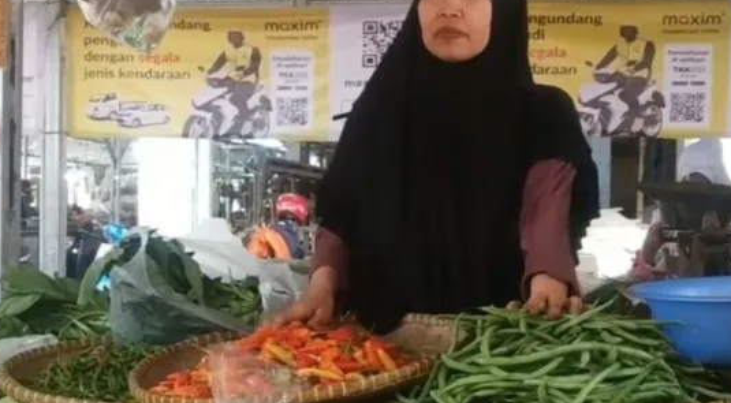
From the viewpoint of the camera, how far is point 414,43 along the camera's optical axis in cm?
291

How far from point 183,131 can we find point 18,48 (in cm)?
168

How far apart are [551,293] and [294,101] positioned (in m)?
3.42

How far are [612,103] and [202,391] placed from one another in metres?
4.02

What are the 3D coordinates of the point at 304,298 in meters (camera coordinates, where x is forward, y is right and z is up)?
(2.85, -0.18, -0.29)

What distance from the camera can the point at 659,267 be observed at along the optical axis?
620 centimetres

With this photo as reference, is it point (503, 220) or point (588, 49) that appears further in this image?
point (588, 49)

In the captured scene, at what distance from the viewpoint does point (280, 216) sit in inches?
295

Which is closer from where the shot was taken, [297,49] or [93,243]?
[297,49]

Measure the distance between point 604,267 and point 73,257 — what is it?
4462 millimetres

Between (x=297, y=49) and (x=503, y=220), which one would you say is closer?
(x=503, y=220)

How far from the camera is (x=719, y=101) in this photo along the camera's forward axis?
18.2 ft

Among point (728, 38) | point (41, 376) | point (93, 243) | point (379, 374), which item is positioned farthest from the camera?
point (93, 243)

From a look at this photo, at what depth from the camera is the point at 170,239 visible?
11.4ft

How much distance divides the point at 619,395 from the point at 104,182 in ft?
29.0

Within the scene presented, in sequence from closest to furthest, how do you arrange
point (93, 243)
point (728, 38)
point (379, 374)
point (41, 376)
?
point (379, 374)
point (41, 376)
point (728, 38)
point (93, 243)

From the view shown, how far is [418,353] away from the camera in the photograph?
2.59 metres

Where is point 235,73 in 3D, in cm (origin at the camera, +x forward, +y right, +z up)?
(583, -78, 77)

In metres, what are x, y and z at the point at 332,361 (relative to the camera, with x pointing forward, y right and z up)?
(2.21, -0.07, -0.36)

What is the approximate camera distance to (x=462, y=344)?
2360 millimetres

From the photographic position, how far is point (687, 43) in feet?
18.3

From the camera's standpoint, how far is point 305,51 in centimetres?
578

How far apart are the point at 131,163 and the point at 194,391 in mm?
8223
